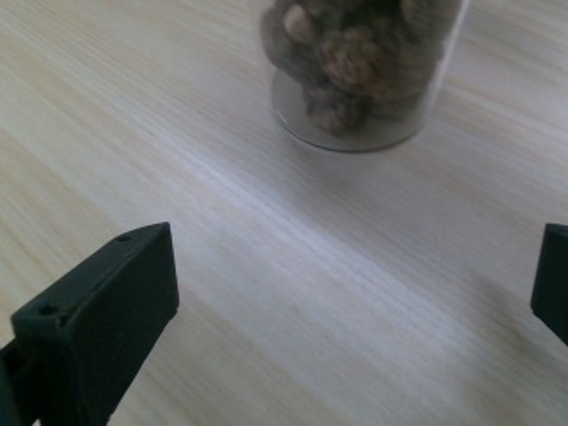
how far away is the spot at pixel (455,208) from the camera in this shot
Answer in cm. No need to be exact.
Roughly 12 centimeters.

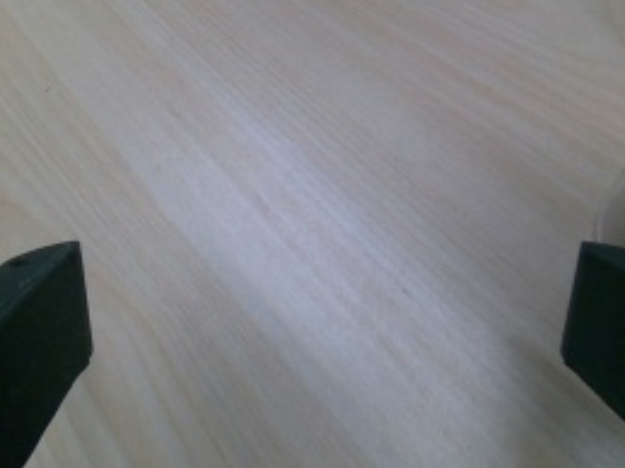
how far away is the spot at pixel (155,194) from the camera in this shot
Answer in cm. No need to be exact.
Roughly 14 centimeters.

